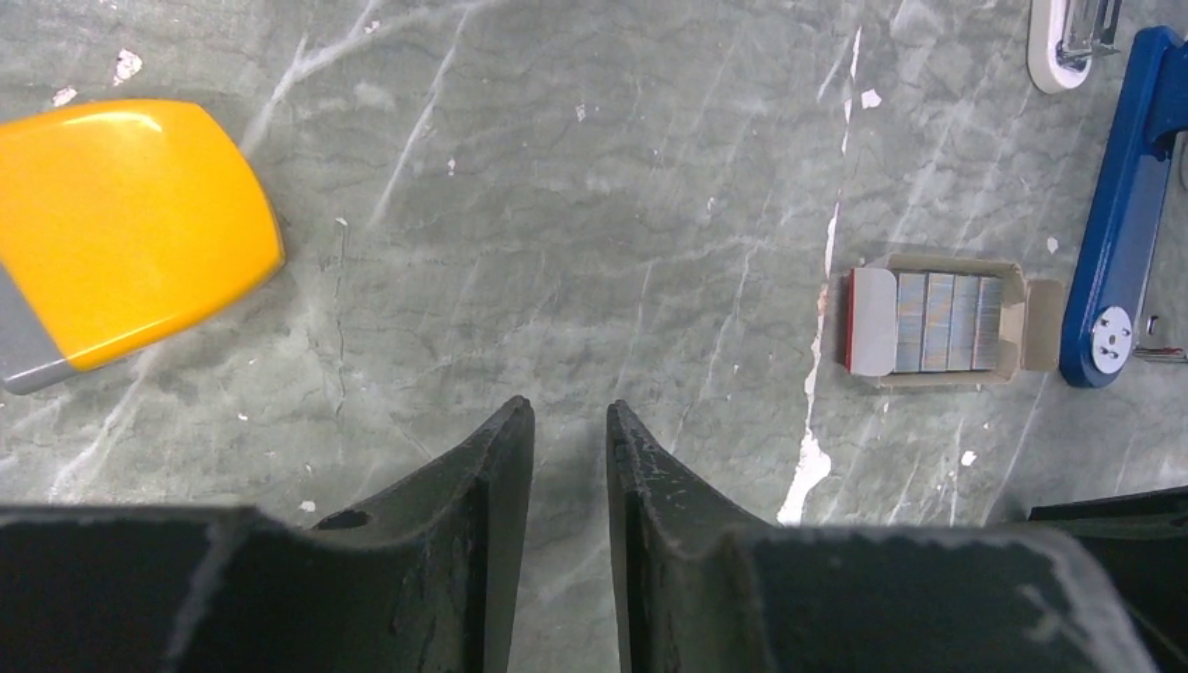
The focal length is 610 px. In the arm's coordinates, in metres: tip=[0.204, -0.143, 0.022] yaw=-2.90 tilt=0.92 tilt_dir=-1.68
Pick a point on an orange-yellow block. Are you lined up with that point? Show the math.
Orange-yellow block: pixel (126, 230)
Going straight down, the gripper lands at: (543, 402)
Error right in the picture ≈ -0.088 m
Error up in the picture ≈ 0.038 m
Picture right, in the arm's axes = (cos(yaw), sin(yaw)) = (cos(-2.90), sin(-2.90)) = (-0.971, -0.239)
Picture up, in the arm's axes = (-sin(yaw), cos(yaw)) = (0.239, -0.971)
Move = error right * picture right + error up * picture up = -0.088 * (-0.971, -0.239) + 0.038 * (0.239, -0.971) = (0.095, -0.016) m
Target = tip + move = (0.204, -0.143) + (0.095, -0.016) = (0.299, -0.159) m
Length of the move = sqrt(0.095^2 + (-0.016)^2) = 0.096 m
Lined up (within 0.02 m)? 0.096 >= 0.02, so no
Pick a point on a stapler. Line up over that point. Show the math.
Stapler: pixel (1121, 212)
Going straight down, the gripper lands at: (543, 402)
Error right in the picture ≈ 0.245 m
Error up in the picture ≈ 0.068 m
Picture right, in the arm's axes = (cos(yaw), sin(yaw)) = (cos(-2.90), sin(-2.90)) = (-0.971, -0.239)
Picture up, in the arm's axes = (-sin(yaw), cos(yaw)) = (0.239, -0.971)
Move = error right * picture right + error up * picture up = 0.245 * (-0.971, -0.239) + 0.068 * (0.239, -0.971) = (-0.222, -0.125) m
Target = tip + move = (0.204, -0.143) + (-0.222, -0.125) = (-0.018, -0.268) m
Length of the move = sqrt((-0.222)^2 + (-0.125)^2) = 0.255 m
Lined up already (within 0.02 m)? 0.255 >= 0.02, so no
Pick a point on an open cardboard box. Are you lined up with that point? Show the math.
Open cardboard box: pixel (925, 321)
Going straight down, the gripper lands at: (543, 402)
Error right in the picture ≈ 0.138 m
Error up in the picture ≈ 0.023 m
Picture right, in the arm's axes = (cos(yaw), sin(yaw)) = (cos(-2.90), sin(-2.90)) = (-0.971, -0.239)
Picture up, in the arm's axes = (-sin(yaw), cos(yaw)) = (0.239, -0.971)
Move = error right * picture right + error up * picture up = 0.138 * (-0.971, -0.239) + 0.023 * (0.239, -0.971) = (-0.129, -0.055) m
Target = tip + move = (0.204, -0.143) + (-0.129, -0.055) = (0.075, -0.198) m
Length of the move = sqrt((-0.129)^2 + (-0.055)^2) = 0.140 m
Lined up (within 0.02 m)? 0.140 >= 0.02, so no
